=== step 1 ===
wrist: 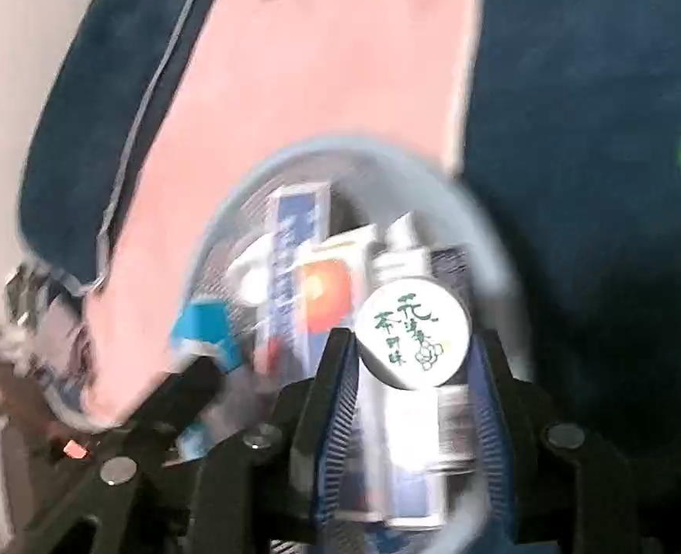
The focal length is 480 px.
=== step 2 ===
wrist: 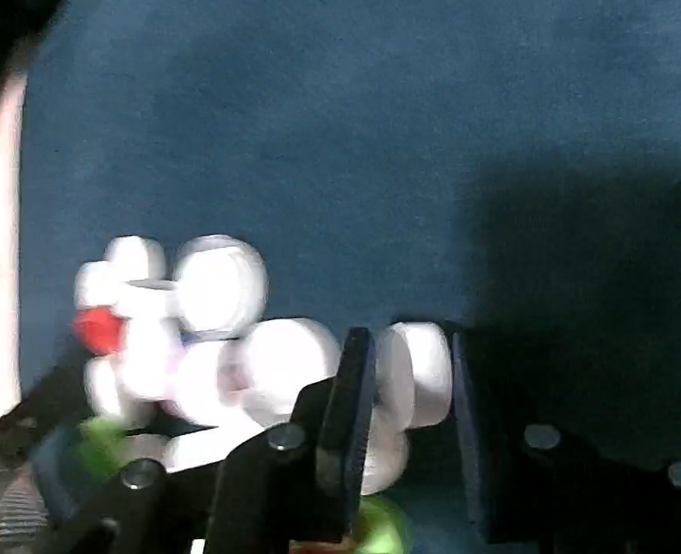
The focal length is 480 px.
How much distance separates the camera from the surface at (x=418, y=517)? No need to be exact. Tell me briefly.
Maybe 13 cm.

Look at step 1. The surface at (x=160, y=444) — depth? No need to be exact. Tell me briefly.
Somewhere near 14 cm.

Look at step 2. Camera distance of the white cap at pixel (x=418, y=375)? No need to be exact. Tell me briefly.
Its depth is about 13 cm.

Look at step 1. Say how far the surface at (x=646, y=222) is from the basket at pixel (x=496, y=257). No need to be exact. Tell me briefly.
roughly 9 cm

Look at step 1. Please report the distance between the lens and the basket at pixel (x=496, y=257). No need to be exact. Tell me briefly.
18 cm from the camera.

